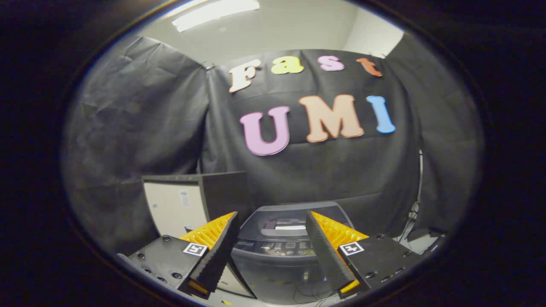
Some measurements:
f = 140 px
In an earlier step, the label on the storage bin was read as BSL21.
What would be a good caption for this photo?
Colourful letters spell "Fast UMI" above a robot gripper with yellow fingers.
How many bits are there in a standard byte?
Eight bits
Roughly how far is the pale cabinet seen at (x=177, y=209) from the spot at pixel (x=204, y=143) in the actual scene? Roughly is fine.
23 inches
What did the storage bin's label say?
BSL21
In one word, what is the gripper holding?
Nothing
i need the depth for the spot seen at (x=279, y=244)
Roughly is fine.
13 inches
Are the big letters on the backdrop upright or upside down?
The letters are upright.
